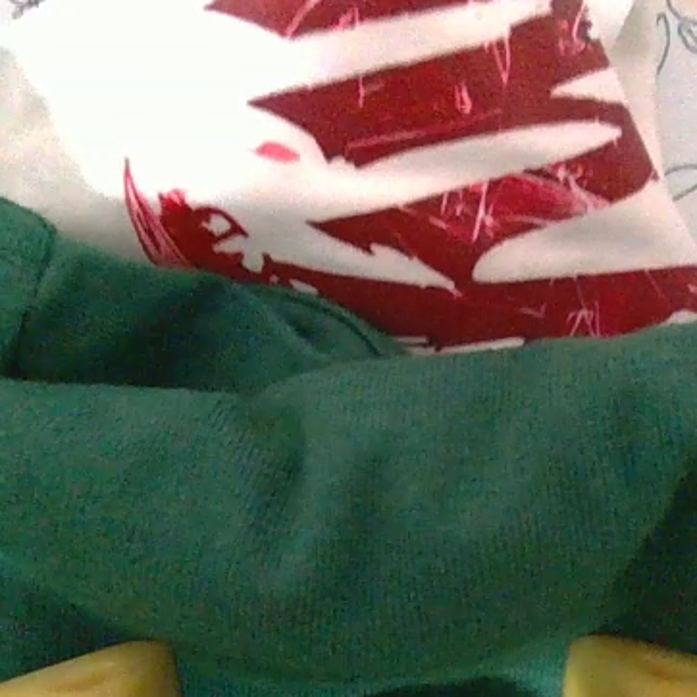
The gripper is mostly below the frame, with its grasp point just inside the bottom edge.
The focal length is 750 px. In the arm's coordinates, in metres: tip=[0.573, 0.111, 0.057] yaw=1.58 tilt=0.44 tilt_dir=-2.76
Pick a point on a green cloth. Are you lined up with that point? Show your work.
Green cloth: pixel (35, 451)
Spot straight below the gripper: (377, 670)
Offset right in the picture: about -0.036 m
Offset up in the picture: about 0.028 m
Picture right, in the arm's axes = (cos(yaw), sin(yaw)) = (cos(1.58), sin(1.58)) = (-0.009, 1.000)
Picture up, in the arm's axes = (-sin(yaw), cos(yaw)) = (-1.000, -0.009)
Move = offset right * picture right + offset up * picture up = -0.036 * (-0.009, 1.000) + 0.028 * (-1.000, -0.009) = (-0.028, -0.036) m
Target = tip + move = (0.573, 0.111) + (-0.028, -0.036) = (0.545, 0.075) m
Length of the move = sqrt((-0.028)^2 + (-0.036)^2) = 0.046 m
Lined up (within 0.02 m)? 0.046 >= 0.02, so no
